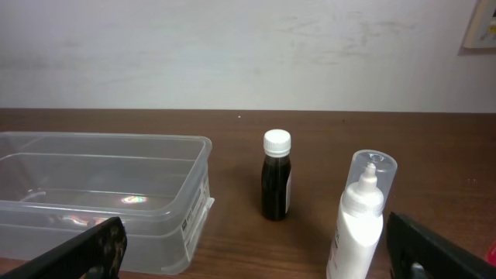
Which way should the wrist shift in the image, left or right, to go from hovering above the white cap @ 277,142 to hovering above the white spray bottle @ 360,217?
Answer: Right
After swapping the white cap @ 277,142 with the white spray bottle @ 360,217, is the white spray bottle @ 360,217 on the left or right side of the white cap @ 277,142, as seen by the camera?
Answer: Left
If the image is covered over from the top downward, is the white cap @ 277,142 hidden before the white spray bottle @ 360,217?
Answer: Yes
